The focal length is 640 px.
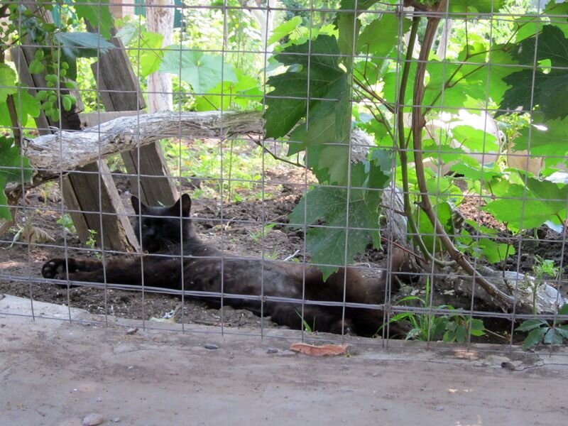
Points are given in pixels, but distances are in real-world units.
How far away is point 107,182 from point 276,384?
6.79 ft

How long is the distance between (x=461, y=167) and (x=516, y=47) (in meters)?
0.72

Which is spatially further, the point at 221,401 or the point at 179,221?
the point at 179,221

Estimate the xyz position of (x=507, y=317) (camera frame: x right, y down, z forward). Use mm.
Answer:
(866, 403, 2494)

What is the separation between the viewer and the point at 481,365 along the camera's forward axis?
2541mm

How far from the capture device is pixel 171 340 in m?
2.73

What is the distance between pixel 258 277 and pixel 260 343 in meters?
1.16

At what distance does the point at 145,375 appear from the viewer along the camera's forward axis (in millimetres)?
2408

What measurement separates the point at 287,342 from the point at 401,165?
0.92 meters

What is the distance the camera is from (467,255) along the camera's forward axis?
126 inches

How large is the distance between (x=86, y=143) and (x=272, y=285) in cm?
133

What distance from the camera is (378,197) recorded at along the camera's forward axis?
8.29 ft

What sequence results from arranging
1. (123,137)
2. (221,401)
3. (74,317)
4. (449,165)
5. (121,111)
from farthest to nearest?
(449,165) > (121,111) > (123,137) > (74,317) > (221,401)

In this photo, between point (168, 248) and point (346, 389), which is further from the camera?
point (168, 248)

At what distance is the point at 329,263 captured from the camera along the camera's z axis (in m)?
2.52

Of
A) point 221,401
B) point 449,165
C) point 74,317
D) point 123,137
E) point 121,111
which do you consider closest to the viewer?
point 221,401

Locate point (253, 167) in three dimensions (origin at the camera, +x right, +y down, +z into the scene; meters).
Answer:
(-0.31, -0.45, 6.48)

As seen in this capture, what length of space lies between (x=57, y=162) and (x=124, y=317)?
87cm

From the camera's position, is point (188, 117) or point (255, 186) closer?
point (188, 117)

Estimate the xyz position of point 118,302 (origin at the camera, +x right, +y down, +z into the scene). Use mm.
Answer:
(-891, 483, 3459)

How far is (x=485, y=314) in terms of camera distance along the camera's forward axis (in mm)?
2465

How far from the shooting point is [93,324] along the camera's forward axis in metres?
2.86

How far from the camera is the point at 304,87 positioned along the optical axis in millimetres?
2438
